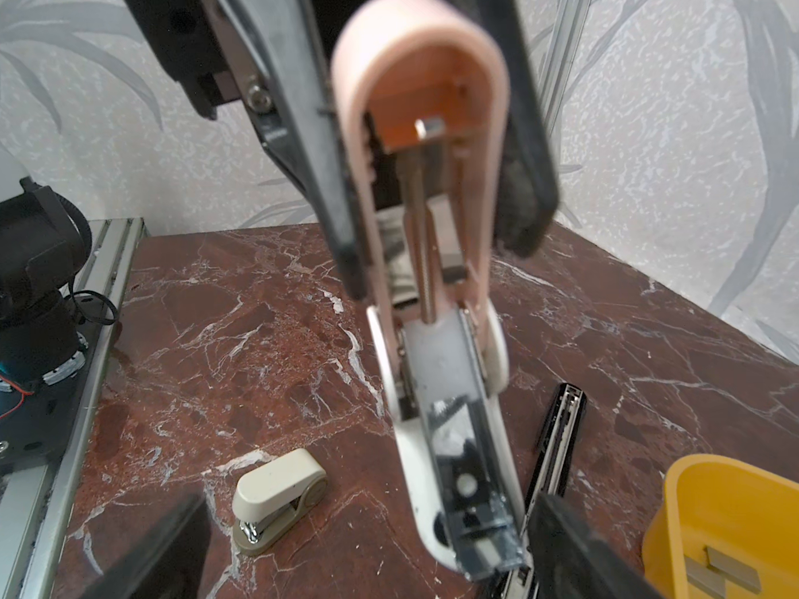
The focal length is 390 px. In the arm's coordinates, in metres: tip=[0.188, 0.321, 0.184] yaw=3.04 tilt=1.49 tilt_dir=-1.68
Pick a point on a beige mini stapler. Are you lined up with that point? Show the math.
Beige mini stapler: pixel (281, 489)
Where the gripper would land if lowered straight down: (360, 511)
Offset right in the picture ≈ -0.039 m
Offset up in the picture ≈ 0.089 m
Picture right, in the arm's axes = (cos(yaw), sin(yaw)) = (cos(3.04), sin(3.04)) = (-0.995, 0.101)
Picture up, in the arm's axes = (-sin(yaw), cos(yaw)) = (-0.101, -0.995)
Move = offset right * picture right + offset up * picture up = -0.039 * (-0.995, 0.101) + 0.089 * (-0.101, -0.995) = (0.030, -0.092) m
New position = tip + move = (0.188, 0.321) + (0.030, -0.092) = (0.218, 0.229) m
Distance to move = sqrt(0.030^2 + (-0.092)^2) = 0.097 m
Lined up (within 0.02 m)? 0.097 >= 0.02, so no
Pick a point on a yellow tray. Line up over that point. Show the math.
Yellow tray: pixel (732, 505)
Where the gripper would land if lowered straight down: (360, 511)
Offset right in the picture ≈ 0.253 m
Offset up in the picture ≈ 0.091 m
Picture right, in the arm's axes = (cos(yaw), sin(yaw)) = (cos(3.04), sin(3.04)) = (-0.995, 0.101)
Picture up, in the arm's axes = (-sin(yaw), cos(yaw)) = (-0.101, -0.995)
Move = offset right * picture right + offset up * picture up = 0.253 * (-0.995, 0.101) + 0.091 * (-0.101, -0.995) = (-0.261, -0.065) m
New position = tip + move = (0.188, 0.321) + (-0.261, -0.065) = (-0.073, 0.256) m
Distance to move = sqrt((-0.261)^2 + (-0.065)^2) = 0.269 m
Lined up before the move (within 0.02 m)? 0.269 >= 0.02, so no
